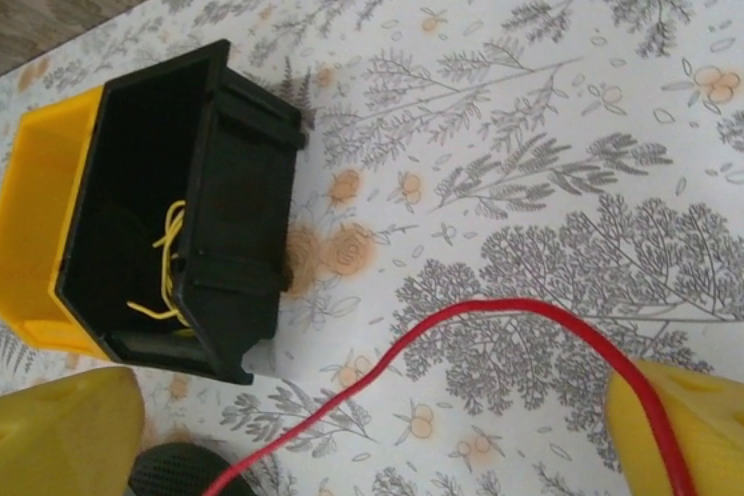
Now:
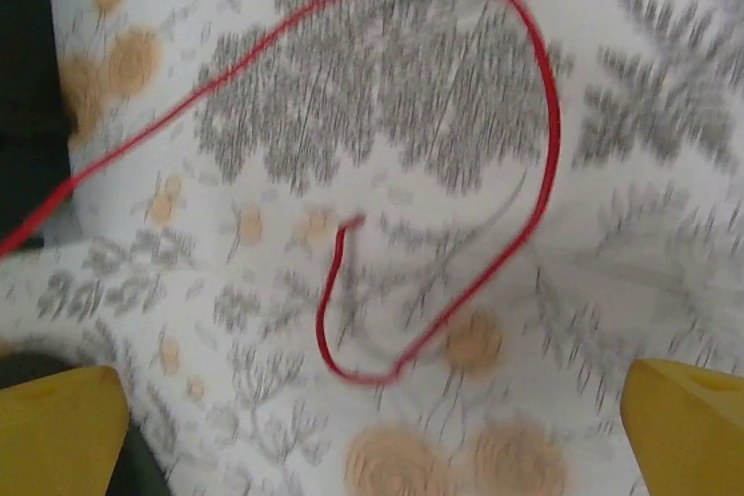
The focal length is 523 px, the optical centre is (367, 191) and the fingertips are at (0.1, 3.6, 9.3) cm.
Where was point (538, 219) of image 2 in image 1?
out of view
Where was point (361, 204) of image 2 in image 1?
[523, 444]
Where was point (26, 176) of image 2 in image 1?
[251, 322]
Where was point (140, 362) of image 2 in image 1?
out of view
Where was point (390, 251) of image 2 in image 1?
out of view
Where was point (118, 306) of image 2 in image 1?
[290, 442]
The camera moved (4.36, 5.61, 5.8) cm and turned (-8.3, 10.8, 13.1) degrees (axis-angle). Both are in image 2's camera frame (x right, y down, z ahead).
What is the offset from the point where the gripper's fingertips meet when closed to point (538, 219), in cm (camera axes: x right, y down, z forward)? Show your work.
Match in image 1: out of view, so can't triangulate
Depth by eye ≈ 15.6 cm
Right of the camera = (x - centre x) · depth / focal length = (538 - 367) · 15.6 / 523 = 5.1 cm
Down from the camera = (y - centre y) · depth / focal length = (219 - 191) · 15.6 / 523 = 0.8 cm
From the fingertips = (right, down, depth) - fingertips = (5.1, 0.8, 15.6) - (0.1, 3.6, 9.3) = (5.0, -2.8, 6.3) cm
Is that point where the fingertips would close? no
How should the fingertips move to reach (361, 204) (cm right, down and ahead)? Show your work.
Match in image 1: (523, 444)
Lens distortion: small
Corrected for the turn = (523, 444) rotated by (8.3, -10.8, -13.1) degrees = (455, 321)
Parallax in y = 321 - 204 = 117 px
Pixels from centre = 321 - 191 = 130 px
Depth = (focal length · move down - pixels from centre · move ahead) / parallax = (523 · 5.61 - 130 · 5.8) / 117 = (2934.03 - 754) / 117 = 2180.03 / 117 = 18.6 cm
Right of the camera = (x - centre x) · depth / focal length = (361 - 367) · 18.6 / 523 = -0.2 cm
Down from the camera = (y - centre y) · depth / focal length = (204 - 191) · 18.6 / 523 = 0.5 cm
From the fingertips = (right, down, depth) - fingertips = (-0.2, 0.5, 18.6) - (0.1, 3.6, 9.3) = (-0.3, -3.1, 9.3) cm
Is that point where the fingertips would close? no
